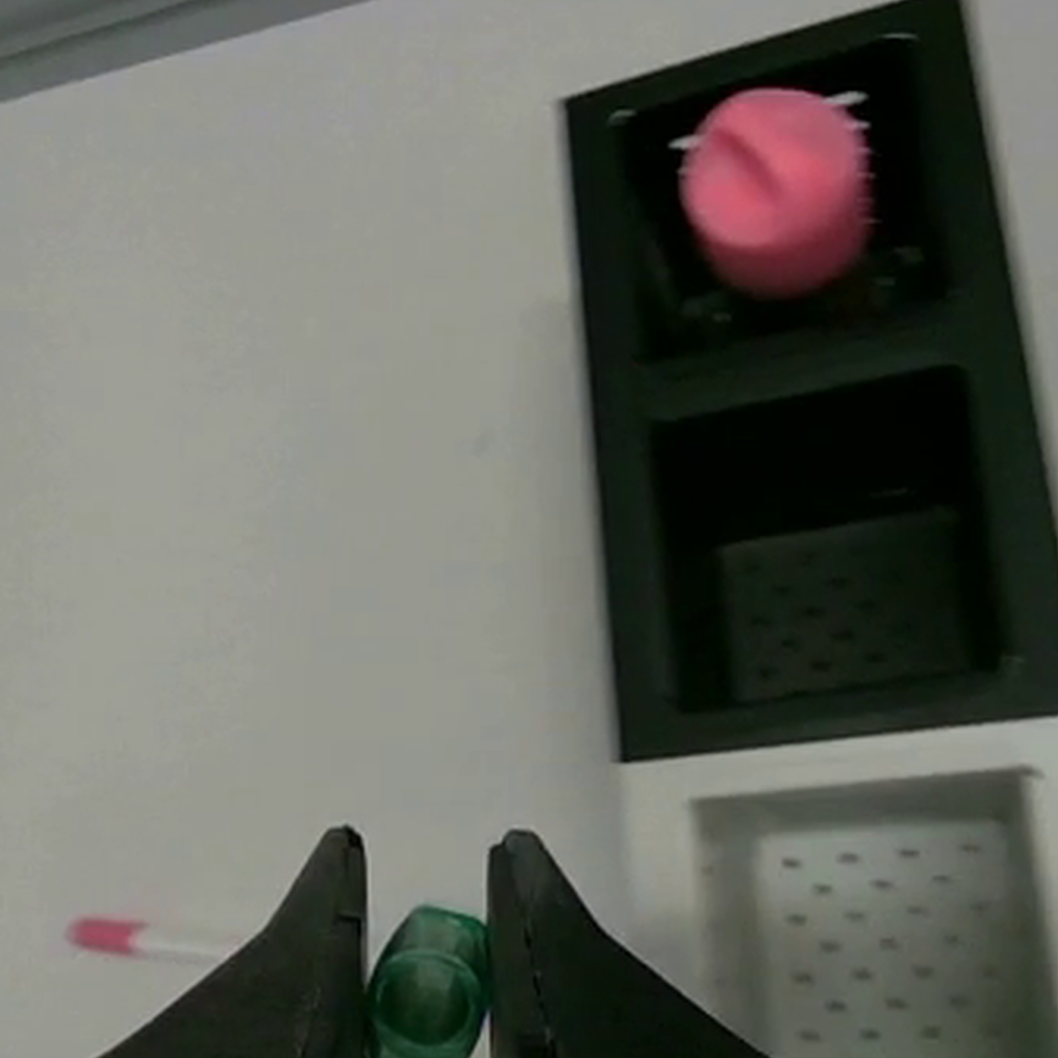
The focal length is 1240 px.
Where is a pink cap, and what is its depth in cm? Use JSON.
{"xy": [777, 174], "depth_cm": 28.6}
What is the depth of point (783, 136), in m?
0.286
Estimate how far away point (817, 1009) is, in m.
0.369
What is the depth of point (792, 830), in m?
0.380
